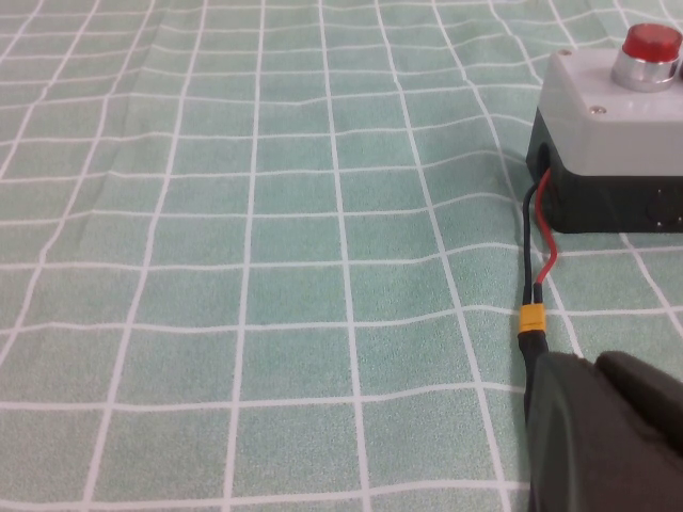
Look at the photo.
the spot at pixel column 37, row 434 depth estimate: 0.259 m
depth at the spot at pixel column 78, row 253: 0.338 m
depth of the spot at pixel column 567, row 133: 0.295 m
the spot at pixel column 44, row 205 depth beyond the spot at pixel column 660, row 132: 0.098 m
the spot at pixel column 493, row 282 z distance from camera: 0.295 m
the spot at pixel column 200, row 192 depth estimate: 0.370 m
